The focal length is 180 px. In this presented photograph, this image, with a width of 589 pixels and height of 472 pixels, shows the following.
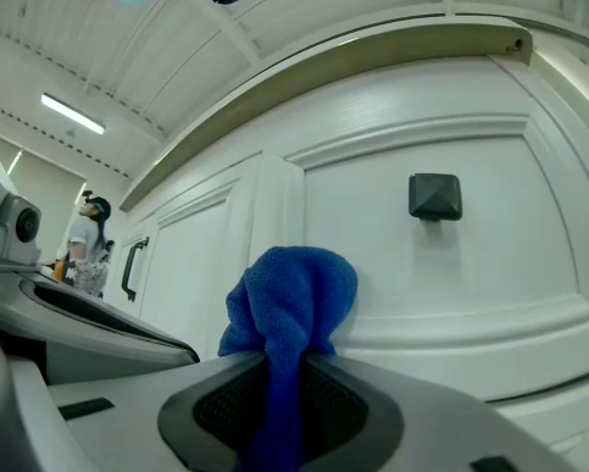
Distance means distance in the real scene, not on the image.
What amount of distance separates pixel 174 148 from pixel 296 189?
0.307m

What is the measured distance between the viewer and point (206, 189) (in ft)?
0.787

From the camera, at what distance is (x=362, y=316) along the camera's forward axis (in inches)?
3.98

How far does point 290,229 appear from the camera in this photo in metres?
0.144

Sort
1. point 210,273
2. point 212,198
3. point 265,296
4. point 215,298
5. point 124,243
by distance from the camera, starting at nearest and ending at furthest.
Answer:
point 265,296
point 215,298
point 210,273
point 212,198
point 124,243

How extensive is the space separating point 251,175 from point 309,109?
0.105 m

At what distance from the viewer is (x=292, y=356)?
87 mm

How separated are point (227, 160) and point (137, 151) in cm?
397.6

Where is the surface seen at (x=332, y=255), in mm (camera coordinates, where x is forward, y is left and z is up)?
(112, -23, -12)

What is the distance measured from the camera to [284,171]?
170mm

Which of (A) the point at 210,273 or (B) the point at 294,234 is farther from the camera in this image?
(A) the point at 210,273

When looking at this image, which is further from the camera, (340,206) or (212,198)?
(212,198)

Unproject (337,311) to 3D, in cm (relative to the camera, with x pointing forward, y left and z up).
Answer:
(10.3, -2.6, -4.5)

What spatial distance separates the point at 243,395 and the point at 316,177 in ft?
0.519

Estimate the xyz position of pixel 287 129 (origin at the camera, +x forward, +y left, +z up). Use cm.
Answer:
(20.1, 0.8, 12.2)

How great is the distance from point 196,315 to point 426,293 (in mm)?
200

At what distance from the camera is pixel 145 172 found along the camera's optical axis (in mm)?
381

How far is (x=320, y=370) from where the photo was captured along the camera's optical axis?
7.3cm

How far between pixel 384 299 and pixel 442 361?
0.155ft

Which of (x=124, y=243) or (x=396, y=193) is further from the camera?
(x=124, y=243)

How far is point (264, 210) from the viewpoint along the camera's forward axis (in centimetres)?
16.5

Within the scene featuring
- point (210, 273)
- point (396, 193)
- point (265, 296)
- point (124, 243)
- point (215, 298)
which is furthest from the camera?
point (124, 243)

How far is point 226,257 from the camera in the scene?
16.9cm
